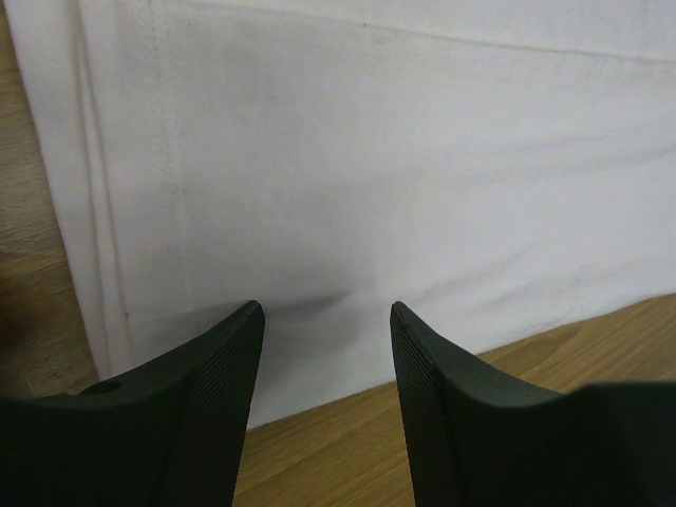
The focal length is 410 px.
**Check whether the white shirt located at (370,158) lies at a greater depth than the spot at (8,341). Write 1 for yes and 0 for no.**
1

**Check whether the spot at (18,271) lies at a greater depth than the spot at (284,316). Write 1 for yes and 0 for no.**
0

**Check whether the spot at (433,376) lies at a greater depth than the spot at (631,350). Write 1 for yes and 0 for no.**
0

